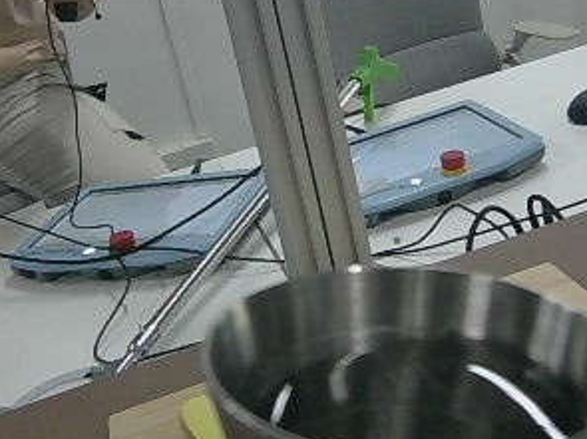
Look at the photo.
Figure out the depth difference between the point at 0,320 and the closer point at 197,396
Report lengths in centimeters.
45.7
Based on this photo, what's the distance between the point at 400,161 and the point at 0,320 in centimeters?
50.5
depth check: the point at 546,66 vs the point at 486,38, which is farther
point at 486,38
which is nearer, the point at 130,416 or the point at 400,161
point at 130,416
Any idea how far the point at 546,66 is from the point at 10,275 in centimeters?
85.3
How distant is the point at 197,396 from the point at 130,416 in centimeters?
4.8
